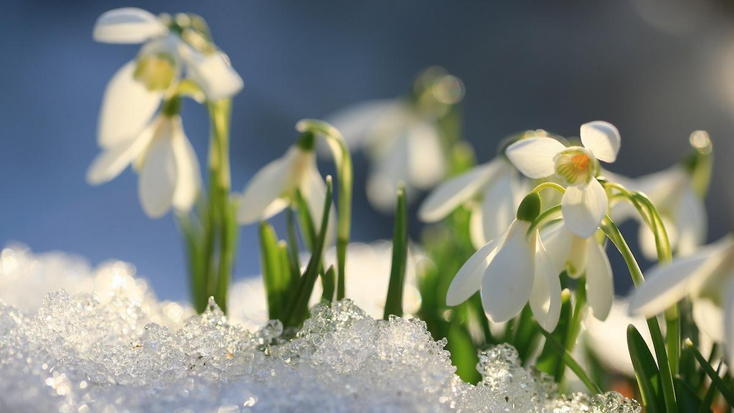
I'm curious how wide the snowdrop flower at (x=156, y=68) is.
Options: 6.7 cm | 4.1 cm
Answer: 4.1 cm
